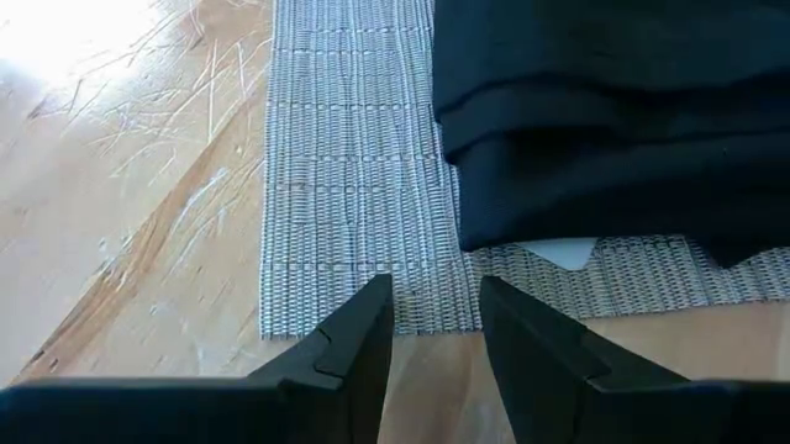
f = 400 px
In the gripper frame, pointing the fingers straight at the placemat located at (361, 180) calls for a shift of 2cm to the left and 3cm up.
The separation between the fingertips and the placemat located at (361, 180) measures 4cm.
